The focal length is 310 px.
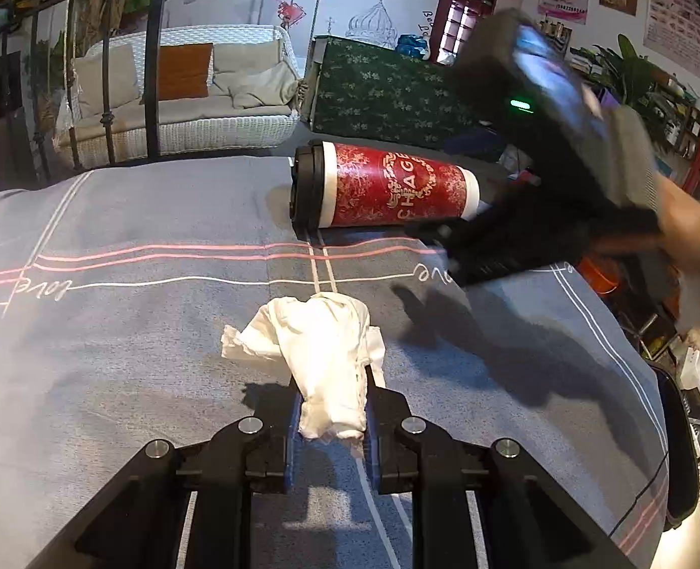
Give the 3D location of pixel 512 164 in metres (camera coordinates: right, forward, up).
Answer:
(1.562, 2.504, 1.145)

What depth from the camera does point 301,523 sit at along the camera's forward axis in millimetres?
122

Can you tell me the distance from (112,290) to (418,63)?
7.978 ft

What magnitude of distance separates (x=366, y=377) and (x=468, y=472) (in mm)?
56

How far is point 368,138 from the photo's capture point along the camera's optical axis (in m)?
2.179

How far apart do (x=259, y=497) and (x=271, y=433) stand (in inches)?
3.57

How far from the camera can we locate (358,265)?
278mm

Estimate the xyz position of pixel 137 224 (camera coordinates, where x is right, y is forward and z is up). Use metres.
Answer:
(-0.215, 0.257, 0.062)

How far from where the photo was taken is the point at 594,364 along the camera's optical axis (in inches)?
9.69

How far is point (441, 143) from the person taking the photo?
234.6 centimetres

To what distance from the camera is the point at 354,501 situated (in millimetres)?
136

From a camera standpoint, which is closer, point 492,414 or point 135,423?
point 135,423

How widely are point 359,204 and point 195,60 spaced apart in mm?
1631

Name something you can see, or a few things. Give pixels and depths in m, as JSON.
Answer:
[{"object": "white wicker sofa", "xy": [218, 134], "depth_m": 1.081}, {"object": "black lid", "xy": [309, 187], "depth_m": 0.258}, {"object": "grey-blue bedspread", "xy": [105, 354], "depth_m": 0.157}, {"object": "green patterned box", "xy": [382, 87], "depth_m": 1.912}, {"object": "crumpled white tissue", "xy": [319, 349], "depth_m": 0.117}]

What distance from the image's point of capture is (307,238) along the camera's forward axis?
29.0 cm

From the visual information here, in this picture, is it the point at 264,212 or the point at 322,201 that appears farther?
the point at 264,212

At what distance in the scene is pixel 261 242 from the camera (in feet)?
0.895

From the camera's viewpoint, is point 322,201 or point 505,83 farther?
point 322,201
